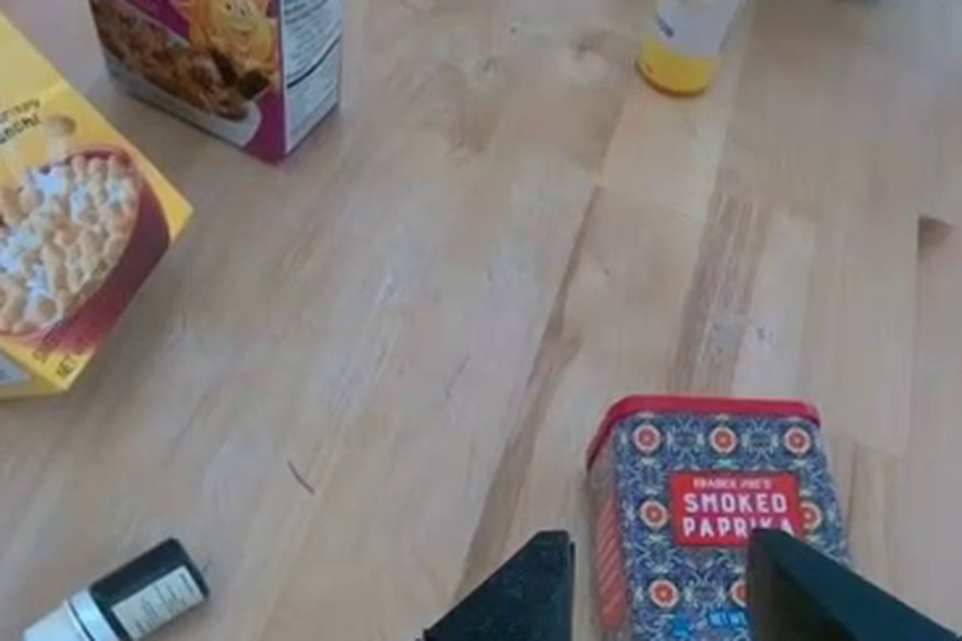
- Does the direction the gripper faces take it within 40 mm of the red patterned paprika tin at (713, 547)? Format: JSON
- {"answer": false}
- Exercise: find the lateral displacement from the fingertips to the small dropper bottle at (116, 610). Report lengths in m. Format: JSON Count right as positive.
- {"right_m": -0.13}
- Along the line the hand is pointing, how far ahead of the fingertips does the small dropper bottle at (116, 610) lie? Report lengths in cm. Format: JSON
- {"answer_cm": 8}
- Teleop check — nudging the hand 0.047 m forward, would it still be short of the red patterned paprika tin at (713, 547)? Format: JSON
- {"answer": true}
